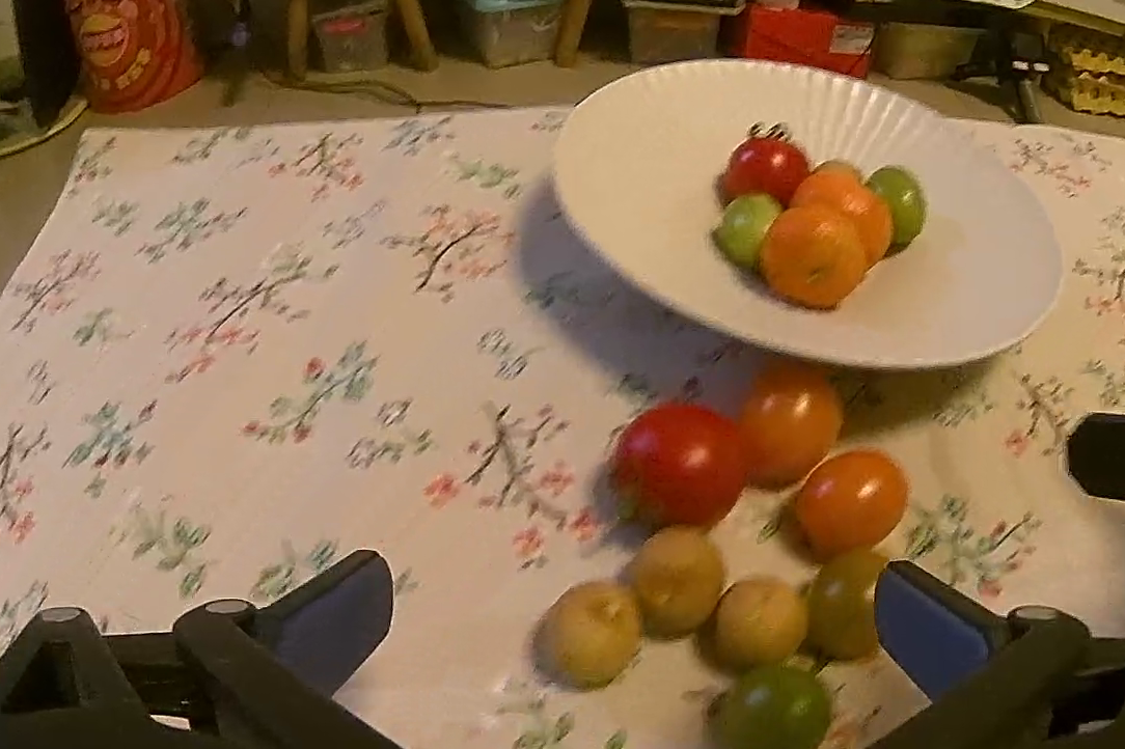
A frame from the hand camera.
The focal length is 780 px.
With x growing to the right, is centre_x minus the floral cloth near (255,357)'s x greater than zero? -> yes
If this photo were rotated a quarter turn anticlockwise, which part would the floral cloth near (255,357) end up in, bottom or top? -> bottom
To push the green fruit near (774,713) aside, should the gripper travel along the left or right part of the frame? -> right
